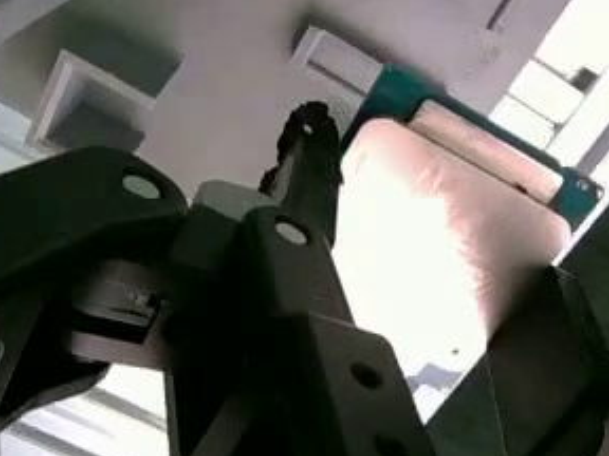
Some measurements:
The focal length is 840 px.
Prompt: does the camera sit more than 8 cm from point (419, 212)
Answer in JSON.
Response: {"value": true}

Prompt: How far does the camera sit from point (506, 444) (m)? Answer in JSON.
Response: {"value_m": 0.141}

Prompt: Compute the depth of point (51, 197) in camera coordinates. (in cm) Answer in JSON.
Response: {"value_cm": 10.2}

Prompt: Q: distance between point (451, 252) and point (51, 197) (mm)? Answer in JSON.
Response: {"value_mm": 74}

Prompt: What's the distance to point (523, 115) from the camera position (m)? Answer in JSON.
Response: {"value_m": 0.321}

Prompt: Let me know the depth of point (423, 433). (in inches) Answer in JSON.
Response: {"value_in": 3.3}

